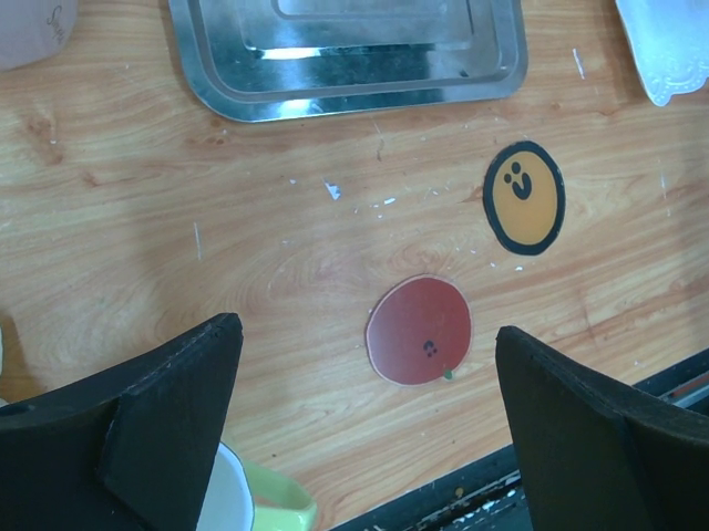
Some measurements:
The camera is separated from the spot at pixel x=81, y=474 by 7 centimeters.
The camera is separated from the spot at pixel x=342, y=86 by 32 centimeters.
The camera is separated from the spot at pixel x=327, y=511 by 32 centimeters.
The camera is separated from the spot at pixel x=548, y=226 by 39 centimeters.
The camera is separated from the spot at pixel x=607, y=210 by 42 centimeters.
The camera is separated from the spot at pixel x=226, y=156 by 30 centimeters.
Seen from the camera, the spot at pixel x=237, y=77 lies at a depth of 30 centimeters.
